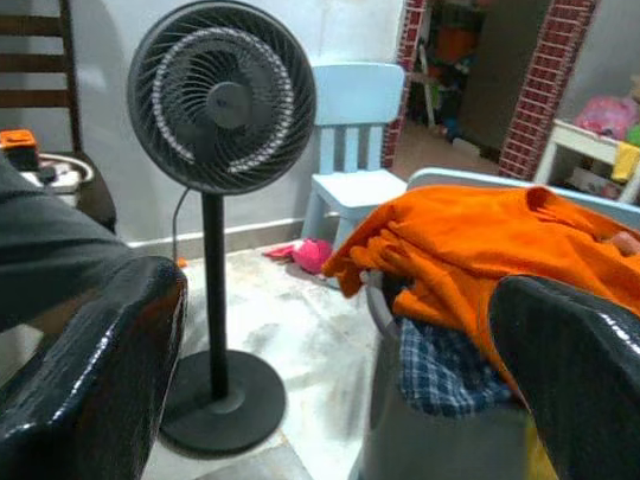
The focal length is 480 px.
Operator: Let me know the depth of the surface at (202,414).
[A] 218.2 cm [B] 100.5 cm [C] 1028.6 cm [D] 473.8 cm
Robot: B
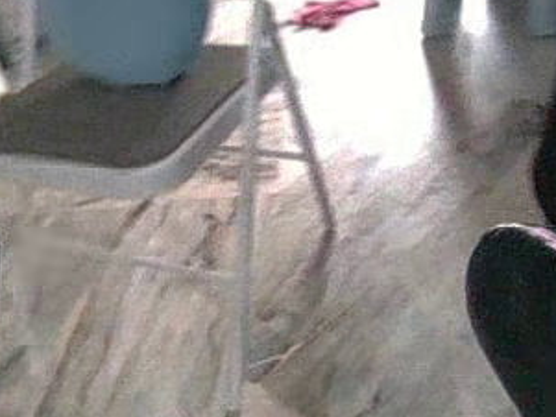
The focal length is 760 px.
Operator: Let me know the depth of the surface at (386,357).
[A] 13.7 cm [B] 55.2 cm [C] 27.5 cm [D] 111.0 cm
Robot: D
